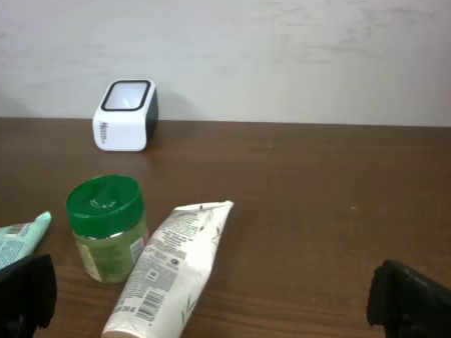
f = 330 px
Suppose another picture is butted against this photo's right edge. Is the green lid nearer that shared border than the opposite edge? No
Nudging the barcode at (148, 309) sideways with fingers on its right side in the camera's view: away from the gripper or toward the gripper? Away from the gripper
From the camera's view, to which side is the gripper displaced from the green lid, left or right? Right
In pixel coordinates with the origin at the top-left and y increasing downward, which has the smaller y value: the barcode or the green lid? The green lid
